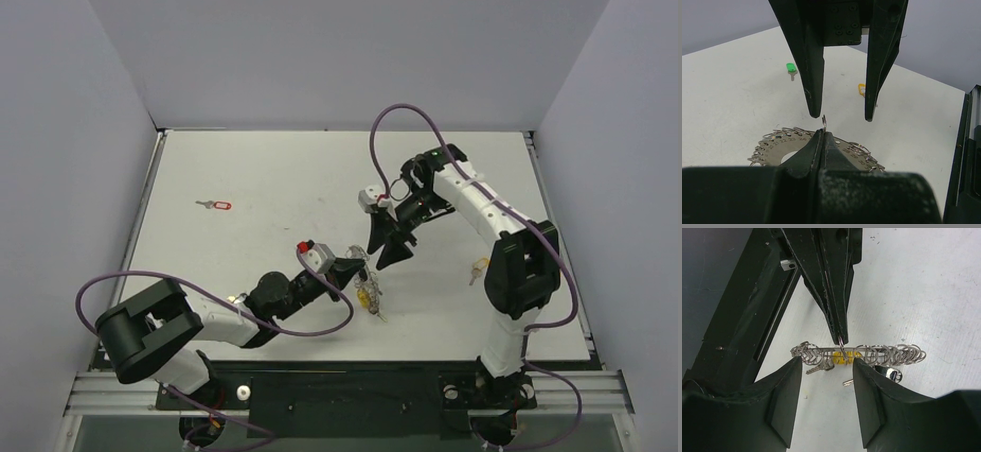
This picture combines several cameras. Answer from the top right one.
Question: would 5 cm of forward travel leave the gripper short of the dark rail at (x=967, y=154)
Yes or no?
Answer: Yes

Question: Left or right: which way must the jaws travel to line up with the dark rail at (x=967, y=154)? Answer in a sentence.
Answer: The answer is right.

